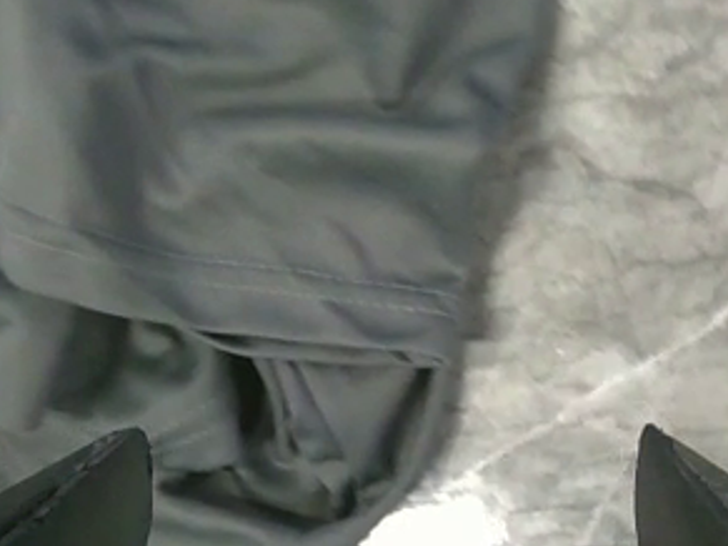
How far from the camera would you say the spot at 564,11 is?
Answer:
Roughly 0.252 m.
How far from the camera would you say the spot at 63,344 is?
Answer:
Roughly 0.258 m.
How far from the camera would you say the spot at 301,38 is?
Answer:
Roughly 0.237 m.
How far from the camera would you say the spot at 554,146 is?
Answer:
Roughly 0.253 m.
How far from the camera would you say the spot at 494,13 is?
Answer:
Roughly 0.245 m.
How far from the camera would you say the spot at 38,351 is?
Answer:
Roughly 0.257 m.
